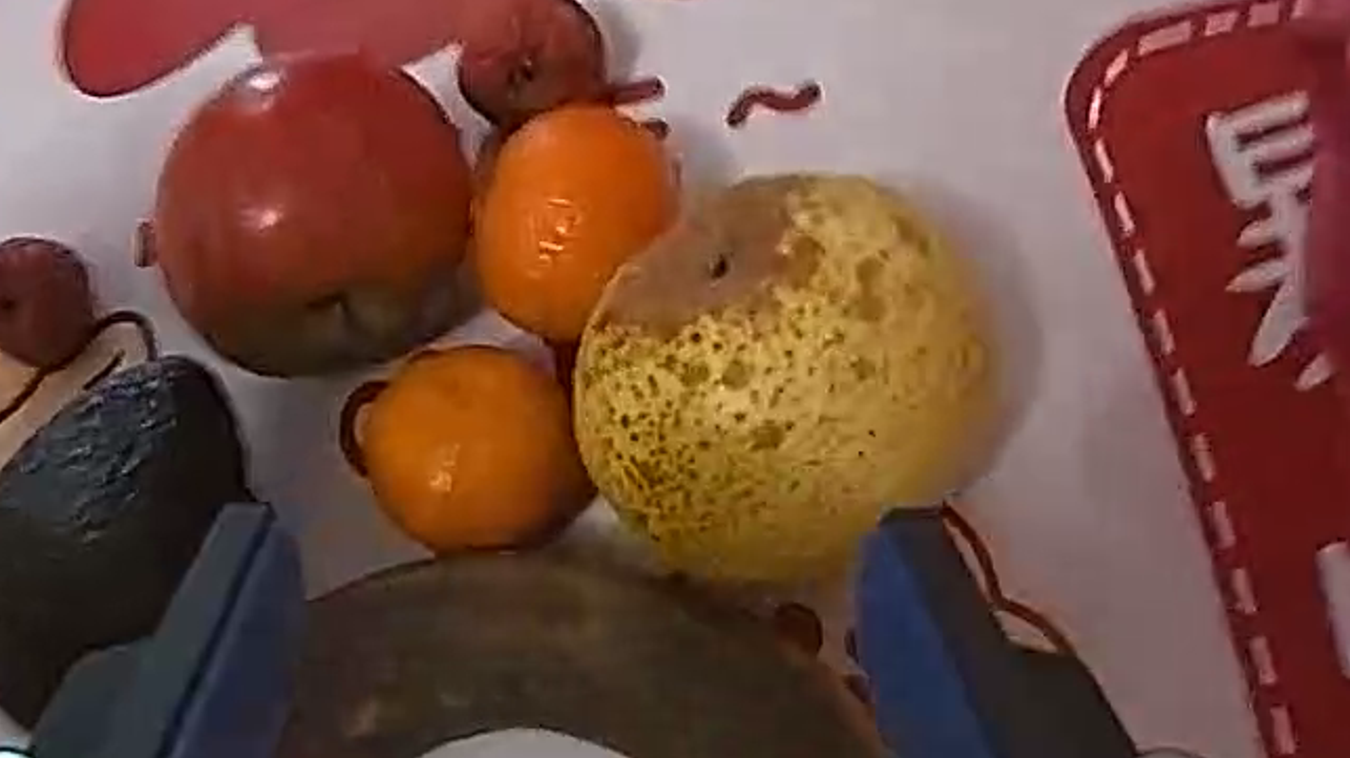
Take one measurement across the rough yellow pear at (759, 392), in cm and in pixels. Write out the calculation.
True size ≈ 6.6 cm
Endpoints: (609, 499), (955, 254)
Size in pixels = √((955 - 609)² + (499 - 254)²) = 424 px
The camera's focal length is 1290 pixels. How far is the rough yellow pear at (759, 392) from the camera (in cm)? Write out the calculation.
Depth = focal length × true size / size in pixels = 1290 × 6.6 / 424 = 20.1 cm
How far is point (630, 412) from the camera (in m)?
0.195
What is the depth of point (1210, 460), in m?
0.211
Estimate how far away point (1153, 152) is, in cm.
24.6
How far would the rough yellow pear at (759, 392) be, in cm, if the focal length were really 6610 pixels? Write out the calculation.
Depth = focal length × true size / size in pixels = 6610 × 6.6 / 424 = 102.9 cm
